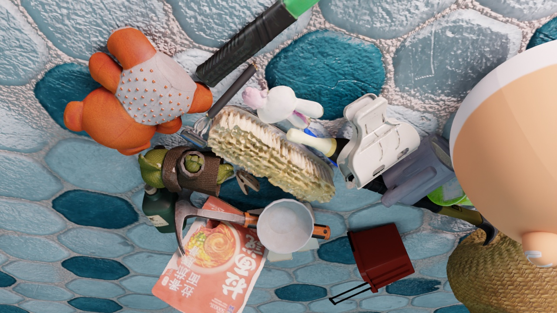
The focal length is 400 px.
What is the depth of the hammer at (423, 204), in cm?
75.0
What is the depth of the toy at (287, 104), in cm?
58.9
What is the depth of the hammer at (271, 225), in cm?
77.8
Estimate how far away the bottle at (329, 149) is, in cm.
65.5
